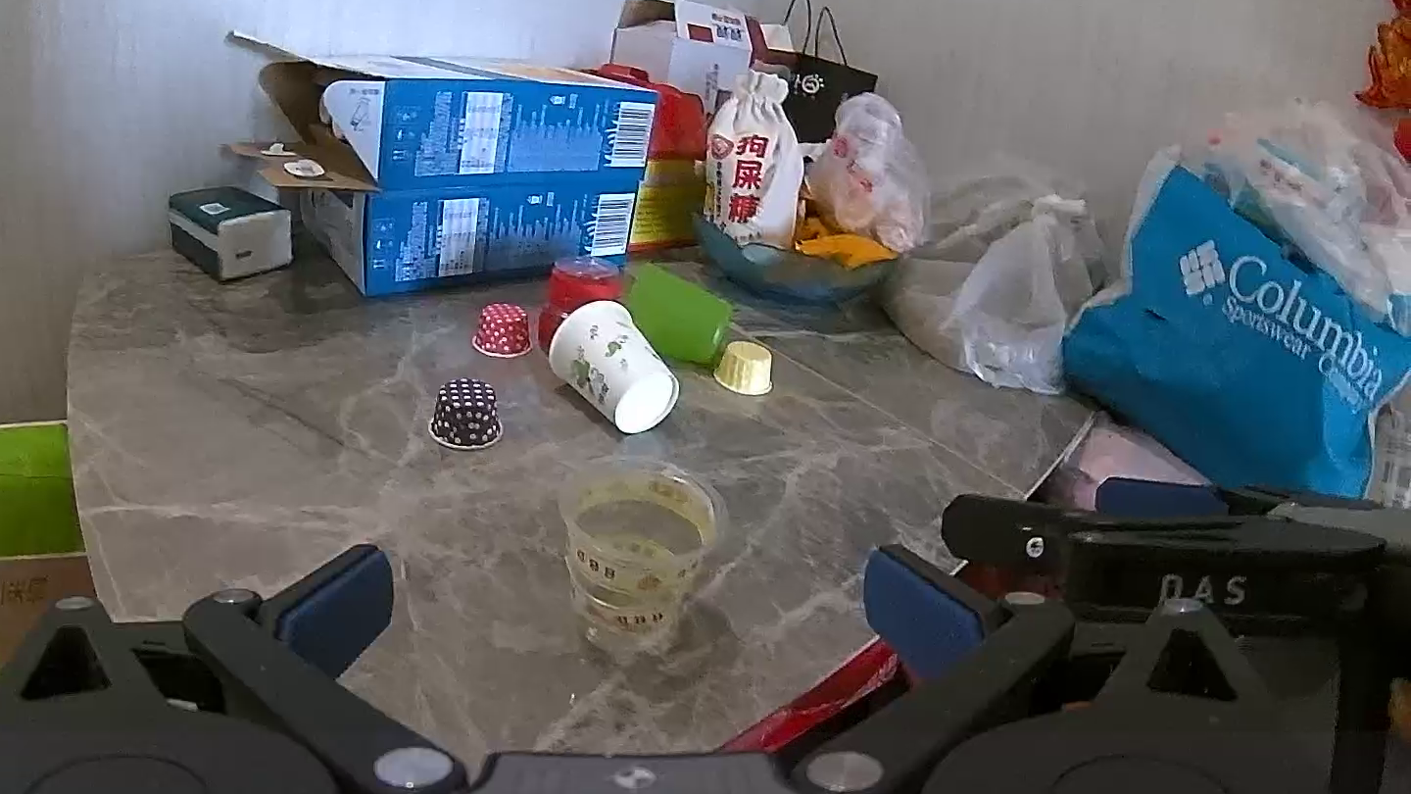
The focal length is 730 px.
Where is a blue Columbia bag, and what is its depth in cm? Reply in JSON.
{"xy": [1240, 355], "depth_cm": 49.8}
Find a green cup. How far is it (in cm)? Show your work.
Position in the image: (684, 320)
Endpoints: (626, 293), (723, 344)
Size in pixels = sqrt((723 - 626)**2 + (344 - 293)**2) = 110 px
Real size ~ 8.8 cm
Distance from the camera = focal length * real size / size in pixels = 730 * 8.8 / 110 = 58.4 cm
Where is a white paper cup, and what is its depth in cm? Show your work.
Position in the image: (603, 355)
Endpoints: (565, 319), (670, 410)
Size in pixels = sqrt((670 - 565)**2 + (410 - 319)**2) = 139 px
Real size ~ 9.6 cm
Distance from the camera = focal length * real size / size in pixels = 730 * 9.6 / 139 = 50.4 cm
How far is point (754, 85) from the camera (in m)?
0.717
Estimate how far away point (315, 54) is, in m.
0.705
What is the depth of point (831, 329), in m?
0.723
